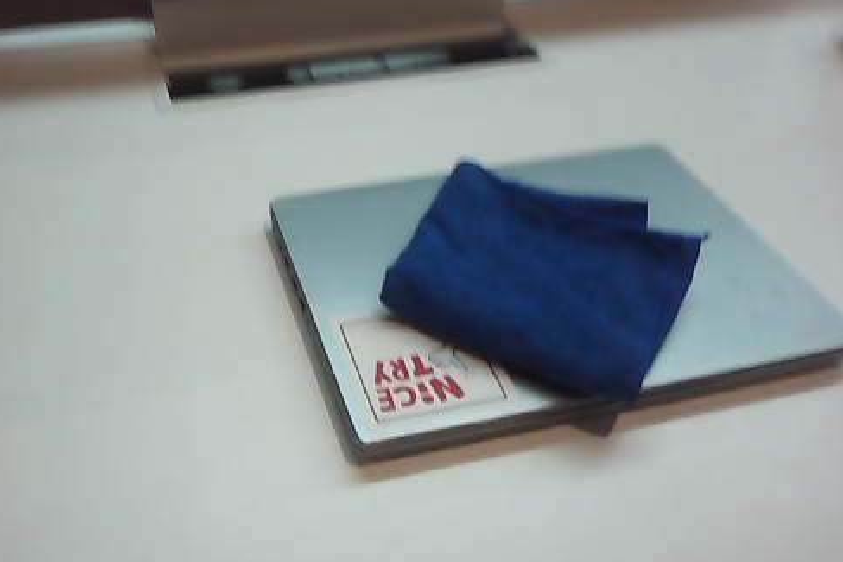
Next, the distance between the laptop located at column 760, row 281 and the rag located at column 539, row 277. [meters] The distance from the laptop located at column 760, row 281 to the rag located at column 539, row 277 is 0.152 m.
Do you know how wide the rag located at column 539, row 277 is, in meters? Measured across, the rag located at column 539, row 277 comes to 0.162 m.
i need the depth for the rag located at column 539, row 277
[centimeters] The rag located at column 539, row 277 has a depth from the camera of 48.7 cm.
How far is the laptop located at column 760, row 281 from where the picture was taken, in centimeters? Along the camera's viewing axis, the laptop located at column 760, row 281 is 51.2 cm out.
